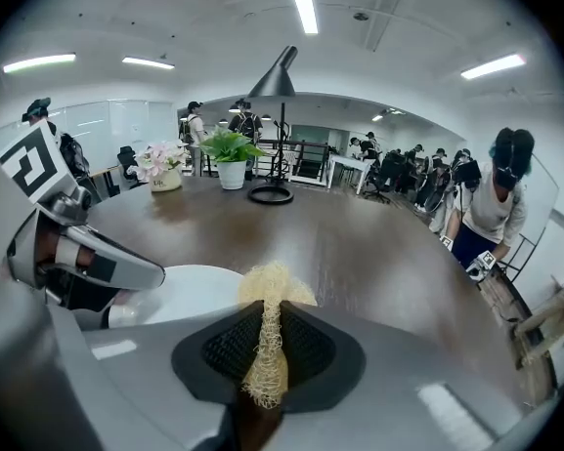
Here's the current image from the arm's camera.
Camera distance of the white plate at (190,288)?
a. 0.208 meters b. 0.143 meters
b
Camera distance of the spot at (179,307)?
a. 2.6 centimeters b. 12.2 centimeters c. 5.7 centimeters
b
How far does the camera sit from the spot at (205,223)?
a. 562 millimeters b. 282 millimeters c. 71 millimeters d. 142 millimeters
b
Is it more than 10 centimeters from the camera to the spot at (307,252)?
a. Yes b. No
a
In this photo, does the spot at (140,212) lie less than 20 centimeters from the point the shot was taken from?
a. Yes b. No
b
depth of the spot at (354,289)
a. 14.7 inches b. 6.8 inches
b
